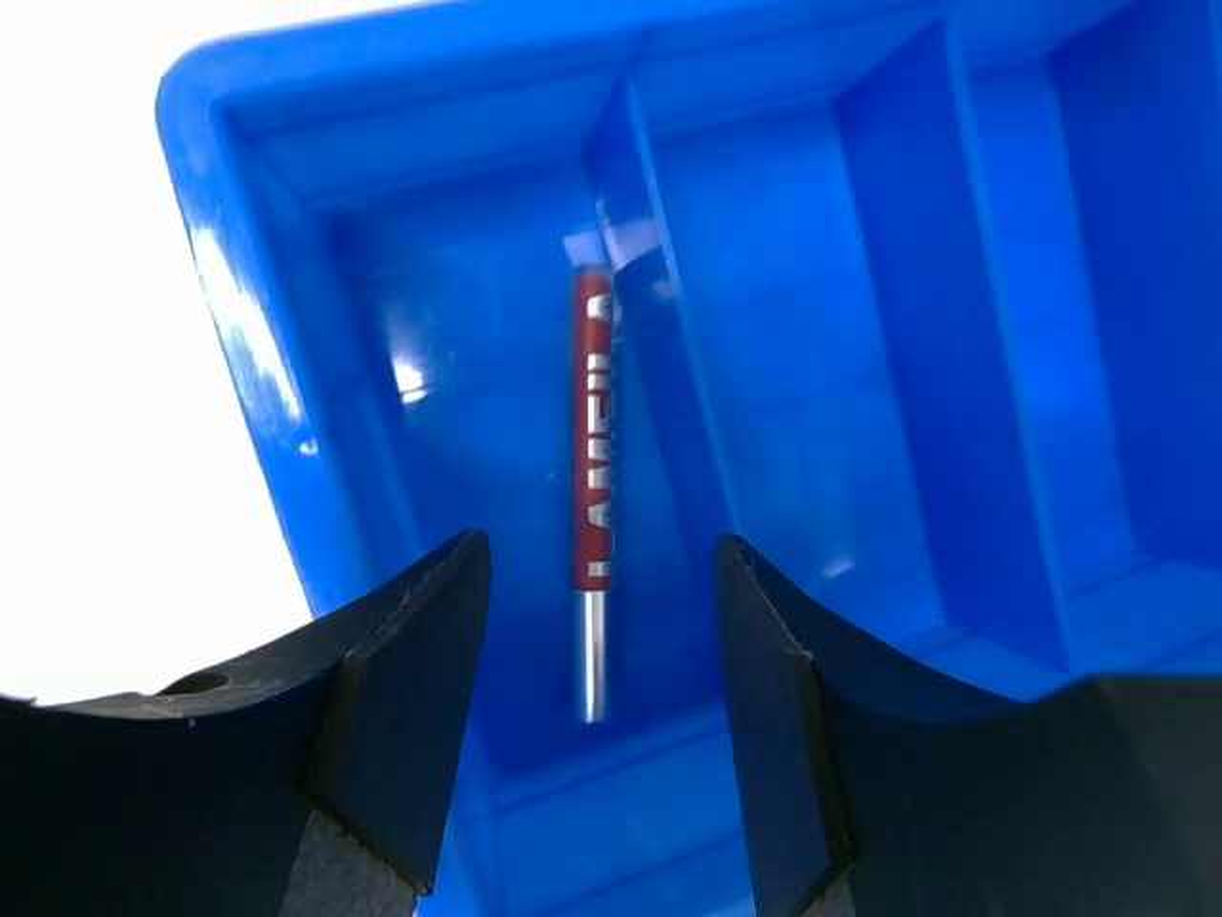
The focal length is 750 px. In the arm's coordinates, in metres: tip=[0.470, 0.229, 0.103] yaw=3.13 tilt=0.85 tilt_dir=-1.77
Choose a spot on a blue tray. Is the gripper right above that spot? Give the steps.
Blue tray: at (909, 237)
Spot straight below the gripper: (557, 506)
Error right in the picture: about 0.100 m
Error up in the picture: about 0.079 m
Picture right, in the arm's axes = (cos(yaw), sin(yaw)) = (cos(3.13), sin(3.13)) = (-1.000, 0.012)
Picture up, in the arm's axes = (-sin(yaw), cos(yaw)) = (-0.012, -1.000)
Move = error right * picture right + error up * picture up = 0.100 * (-1.000, 0.012) + 0.079 * (-0.012, -1.000) = (-0.101, -0.078) m
New position = tip + move = (0.470, 0.229) + (-0.101, -0.078) = (0.369, 0.151) m
Distance to move = sqrt((-0.101)^2 + (-0.078)^2) = 0.128 m
Lined up (within 0.02 m)? 0.128 >= 0.02, so no
